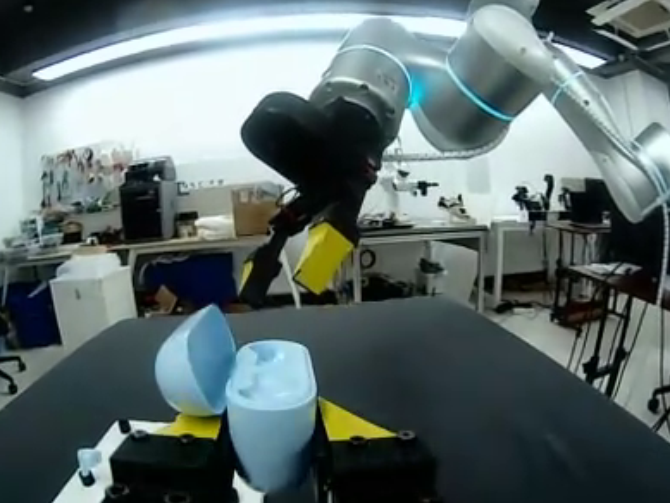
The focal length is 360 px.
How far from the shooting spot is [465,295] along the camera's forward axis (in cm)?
269.2

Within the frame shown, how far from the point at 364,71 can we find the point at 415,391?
1.094 ft

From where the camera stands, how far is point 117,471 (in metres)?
0.06

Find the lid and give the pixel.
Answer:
(195, 357)

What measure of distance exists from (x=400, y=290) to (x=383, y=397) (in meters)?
2.52

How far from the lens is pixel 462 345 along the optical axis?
1.574ft

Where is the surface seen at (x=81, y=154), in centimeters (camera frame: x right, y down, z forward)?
(-237.9, -97.7, 277.8)

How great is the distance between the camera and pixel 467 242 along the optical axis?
9.152 feet

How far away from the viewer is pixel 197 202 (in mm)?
2894

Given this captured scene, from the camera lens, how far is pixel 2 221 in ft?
7.88

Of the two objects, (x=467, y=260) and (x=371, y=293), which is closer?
(x=467, y=260)

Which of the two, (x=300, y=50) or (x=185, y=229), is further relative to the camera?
(x=300, y=50)

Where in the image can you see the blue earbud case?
(267,410)

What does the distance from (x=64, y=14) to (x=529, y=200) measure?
446.7cm

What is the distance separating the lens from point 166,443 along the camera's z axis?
73mm

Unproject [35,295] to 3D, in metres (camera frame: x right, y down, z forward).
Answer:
(-2.364, 0.338, 2.159)

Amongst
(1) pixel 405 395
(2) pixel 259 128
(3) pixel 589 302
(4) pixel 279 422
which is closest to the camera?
(4) pixel 279 422

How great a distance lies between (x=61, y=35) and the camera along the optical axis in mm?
2200

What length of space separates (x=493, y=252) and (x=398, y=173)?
110.9cm
